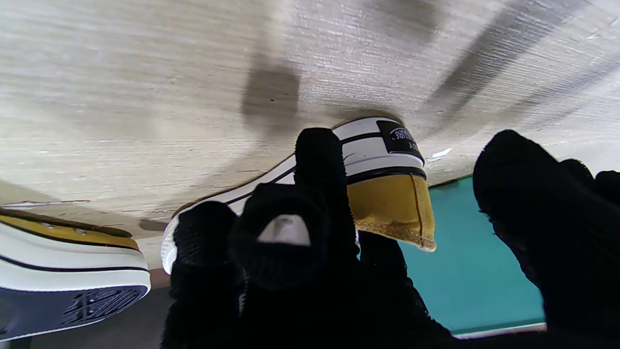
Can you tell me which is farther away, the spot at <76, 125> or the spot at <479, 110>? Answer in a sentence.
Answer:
The spot at <479, 110>, it's more distant.
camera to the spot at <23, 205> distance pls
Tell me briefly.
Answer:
Maybe 14.9 cm.
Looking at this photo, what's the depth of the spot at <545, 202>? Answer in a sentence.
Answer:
It's 5.8 cm away.
